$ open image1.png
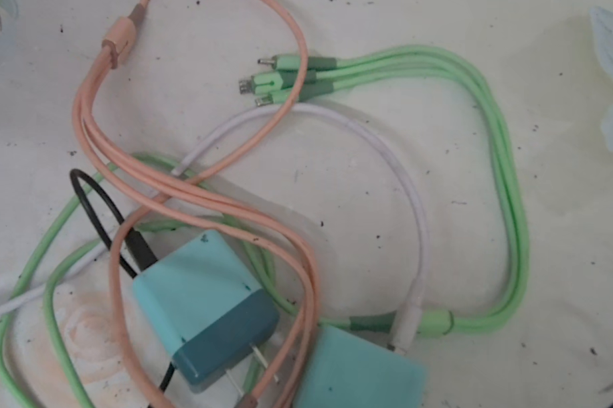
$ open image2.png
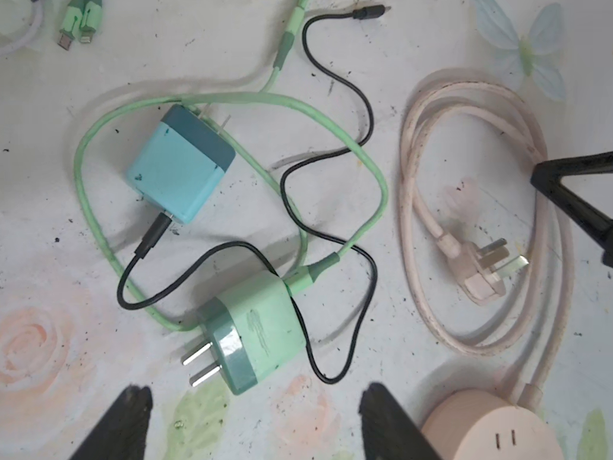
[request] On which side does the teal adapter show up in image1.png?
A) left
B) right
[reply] A
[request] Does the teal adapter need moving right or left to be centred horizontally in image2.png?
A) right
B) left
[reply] A
